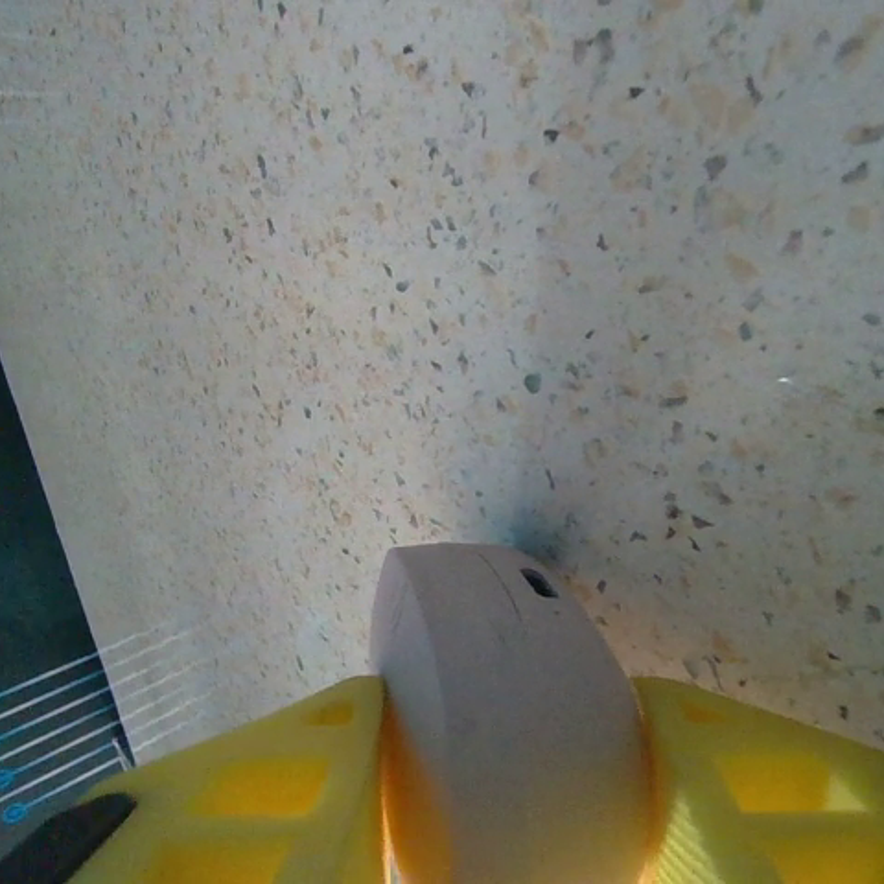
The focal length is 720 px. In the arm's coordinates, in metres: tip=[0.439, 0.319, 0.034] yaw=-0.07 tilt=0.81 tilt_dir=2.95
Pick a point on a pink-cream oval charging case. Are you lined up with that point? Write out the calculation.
Pink-cream oval charging case: at (505, 708)
Spot straight below the gripper: (623, 644)
Offset right in the picture: about 0.009 m (measured parallel to the ground, though from here the point appears left of the landing spot)
Offset up in the picture: about 0.014 m (measured parallel to the ground, though from here the point appears below the landing spot)
Picture right, in the arm's axes = (cos(yaw), sin(yaw)) = (cos(-0.07), sin(-0.07)) = (0.998, -0.070)
Picture up, in the arm's axes = (-sin(yaw), cos(yaw)) = (0.070, 0.998)
Move = offset right * picture right + offset up * picture up = 0.009 * (0.998, -0.070) + 0.014 * (0.070, 0.998) = (0.010, 0.013) m
Goal = tip + move = (0.439, 0.319) + (0.010, 0.013) = (0.449, 0.332) m
Length of the move = sqrt(0.010^2 + 0.013^2) = 0.016 m
Lined up (within 0.02 m)? 0.016 < 0.02, so yes
